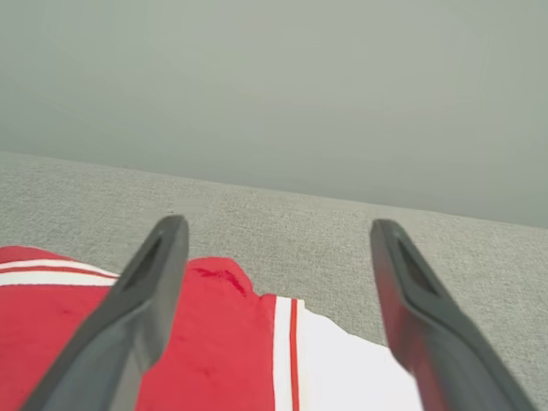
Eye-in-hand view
- What distance separates pixel (259, 64) from pixel (501, 227)? Give it in cm. Return JSON.
- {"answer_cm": 32.1}
- What's the range from the camera to pixel (501, 227)? Give it in cm. Return JSON.
- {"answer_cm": 42.4}
- At what distance from the camera does pixel (8, 305) appear? Give it in cm. Return JSON.
- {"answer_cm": 18.7}
- Where along the depth axis is pixel (100, 394), counting from the camera? Give it in cm. Return JSON.
- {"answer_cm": 6.7}
